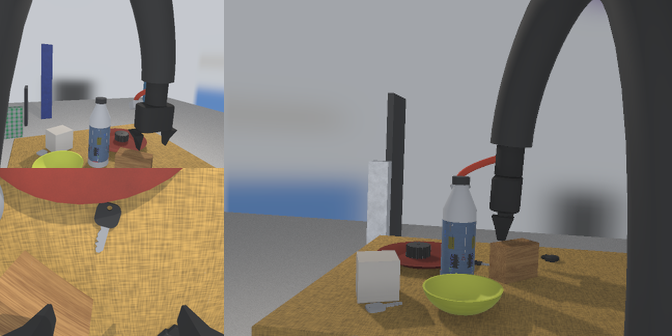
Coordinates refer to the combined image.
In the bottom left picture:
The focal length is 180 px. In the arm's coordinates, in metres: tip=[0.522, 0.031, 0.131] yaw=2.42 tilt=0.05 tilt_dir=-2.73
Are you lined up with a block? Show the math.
Block: at (31, 295)
Going straight down, the gripper lands at: (115, 266)
Error right in the picture ~ -0.063 m
Error up in the picture ~ -0.003 m
Picture right, in the arm's axes = (cos(yaw), sin(yaw)) = (cos(2.42), sin(2.42)) = (-0.751, 0.661)
Picture up, in the arm's axes = (-sin(yaw), cos(yaw)) = (-0.661, -0.751)
Move = error right * picture right + error up * picture up = -0.063 * (-0.751, 0.661) + (-0.003) * (-0.661, -0.751) = (0.049, -0.039) m
New position = tip + move = (0.522, 0.031) + (0.049, -0.039) = (0.571, -0.008) m
Length of the move = sqrt(0.049**2 + (-0.039)**2) = 0.063 m
Lined up (within 0.02 m)? 0.063 >= 0.02, so no
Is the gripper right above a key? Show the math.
Key: at (106, 222)
Going straight down, the gripper lands at: (115, 266)
Error right in the picture ~ -0.008 m
Error up in the picture ~ 0.041 m
Picture right, in the arm's axes = (cos(yaw), sin(yaw)) = (cos(2.42), sin(2.42)) = (-0.751, 0.661)
Picture up, in the arm's axes = (-sin(yaw), cos(yaw)) = (-0.661, -0.751)
Move = error right * picture right + error up * picture up = -0.008 * (-0.751, 0.661) + 0.041 * (-0.661, -0.751) = (-0.021, -0.036) m
New position = tip + move = (0.522, 0.031) + (-0.021, -0.036) = (0.501, -0.005) m
Length of the move = sqrt((-0.021)**2 + (-0.036)**2) = 0.042 m
Lined up (within 0.02 m)? 0.042 >= 0.02, so no
